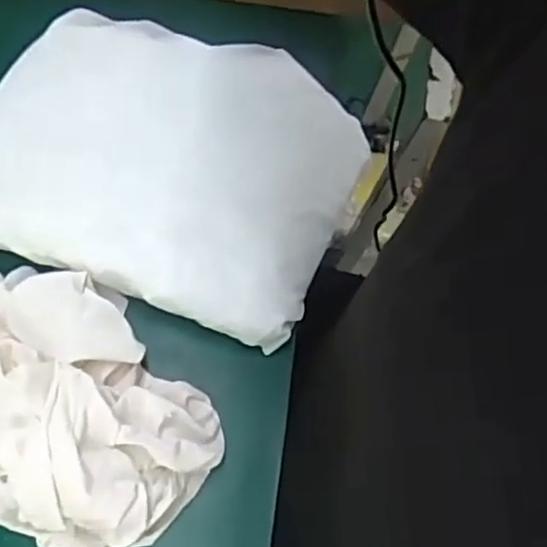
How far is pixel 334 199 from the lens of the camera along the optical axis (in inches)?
19.91

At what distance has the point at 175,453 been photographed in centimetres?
41.4

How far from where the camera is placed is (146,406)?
423mm

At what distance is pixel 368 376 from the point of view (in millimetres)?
524

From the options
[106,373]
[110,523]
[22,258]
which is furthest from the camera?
[22,258]

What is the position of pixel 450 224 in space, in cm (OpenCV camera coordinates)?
(12.6, -3.4, 48.5)

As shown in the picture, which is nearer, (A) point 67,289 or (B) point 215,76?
(A) point 67,289

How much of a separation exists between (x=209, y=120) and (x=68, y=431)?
0.249m

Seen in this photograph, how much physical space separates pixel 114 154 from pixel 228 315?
144 mm

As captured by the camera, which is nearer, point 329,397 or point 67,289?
point 67,289

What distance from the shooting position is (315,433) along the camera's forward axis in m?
0.521

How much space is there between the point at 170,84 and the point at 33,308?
0.195 m

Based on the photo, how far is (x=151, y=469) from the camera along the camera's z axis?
41.7cm

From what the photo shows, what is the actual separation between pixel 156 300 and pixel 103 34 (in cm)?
21.5

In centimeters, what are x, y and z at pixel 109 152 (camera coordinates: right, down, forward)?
(-11.8, -8.7, 49.8)

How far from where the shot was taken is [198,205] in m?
0.492

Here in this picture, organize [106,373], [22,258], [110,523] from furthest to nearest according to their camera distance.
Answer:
[22,258]
[106,373]
[110,523]

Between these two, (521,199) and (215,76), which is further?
(215,76)

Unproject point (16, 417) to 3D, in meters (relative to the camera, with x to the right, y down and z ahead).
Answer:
(-0.150, 0.084, 0.396)

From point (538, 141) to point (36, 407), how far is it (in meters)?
0.354

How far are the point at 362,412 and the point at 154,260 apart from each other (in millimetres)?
198

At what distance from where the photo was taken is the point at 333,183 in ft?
1.678

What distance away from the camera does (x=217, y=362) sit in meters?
0.491
